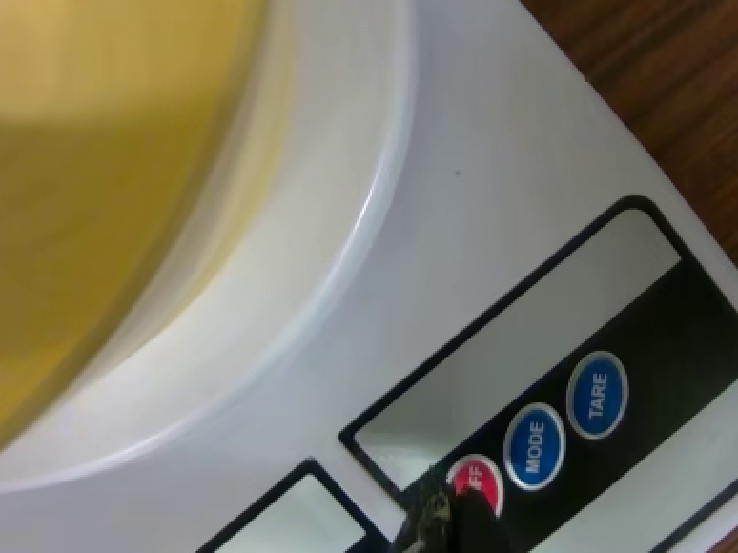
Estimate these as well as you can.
Find a scale. Give the pixel, then the depth in meters. (x=483, y=206), 0.107 m
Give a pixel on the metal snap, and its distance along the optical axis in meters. I don't see the metal snap anywhere in the frame.
If I drew a straight line from point (x=105, y=273) to point (x=384, y=20), how long would it be? Use a full sentence. The direct distance between point (x=105, y=273) and point (x=384, y=20) works out to 0.057 m.
